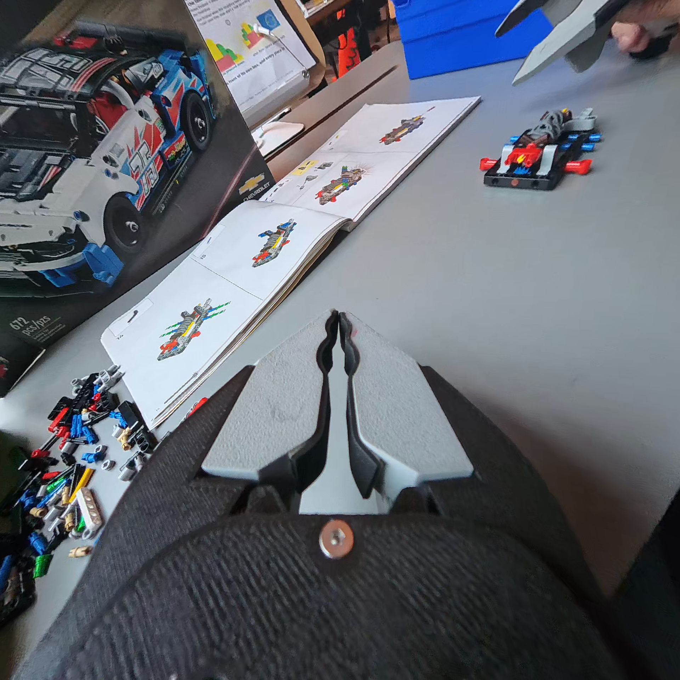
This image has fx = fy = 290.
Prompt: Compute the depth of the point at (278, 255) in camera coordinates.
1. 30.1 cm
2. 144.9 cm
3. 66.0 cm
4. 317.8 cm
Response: 1. 30.1 cm

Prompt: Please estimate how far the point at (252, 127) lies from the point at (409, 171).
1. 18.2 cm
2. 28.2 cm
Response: 2. 28.2 cm

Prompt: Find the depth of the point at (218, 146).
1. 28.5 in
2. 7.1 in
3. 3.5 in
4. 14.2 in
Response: 4. 14.2 in

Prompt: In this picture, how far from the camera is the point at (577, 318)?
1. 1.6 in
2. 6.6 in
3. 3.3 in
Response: 2. 6.6 in

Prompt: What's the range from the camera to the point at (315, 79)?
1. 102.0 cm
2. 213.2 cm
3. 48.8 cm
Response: 3. 48.8 cm

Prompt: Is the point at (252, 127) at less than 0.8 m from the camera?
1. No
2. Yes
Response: 2. Yes

